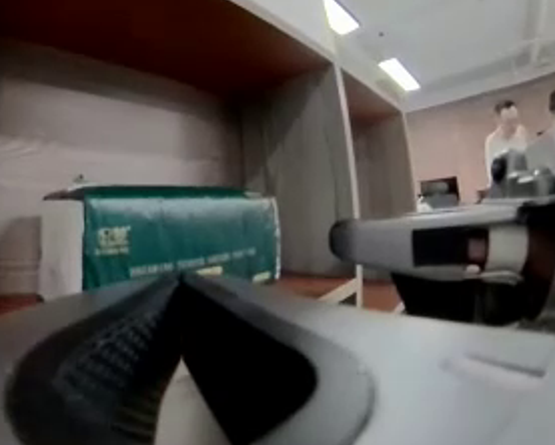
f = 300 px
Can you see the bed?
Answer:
Nope.
